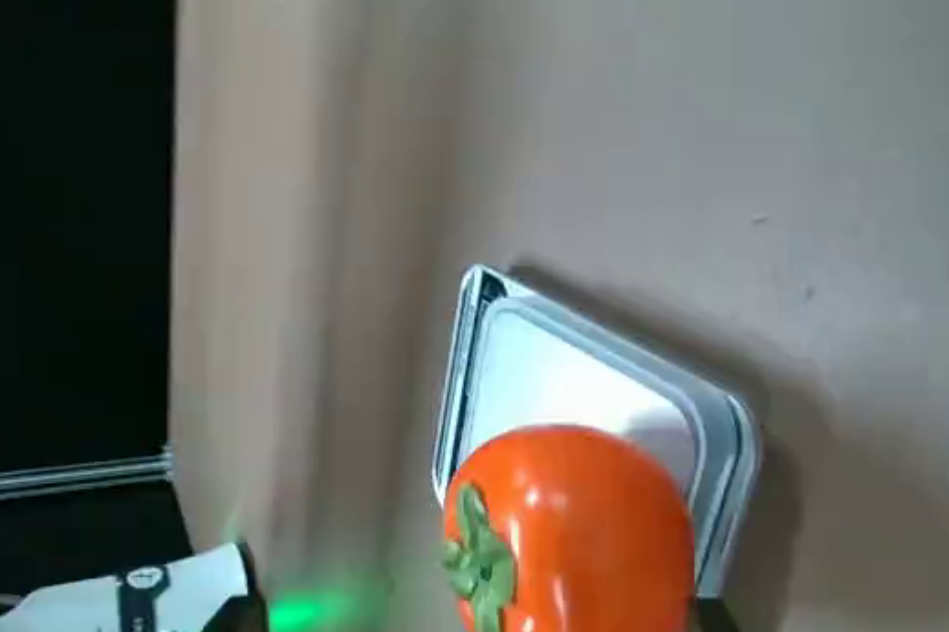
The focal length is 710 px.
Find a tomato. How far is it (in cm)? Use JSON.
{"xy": [568, 539], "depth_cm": 19.9}
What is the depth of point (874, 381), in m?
0.220
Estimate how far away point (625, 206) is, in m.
0.307
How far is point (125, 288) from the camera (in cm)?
123.7
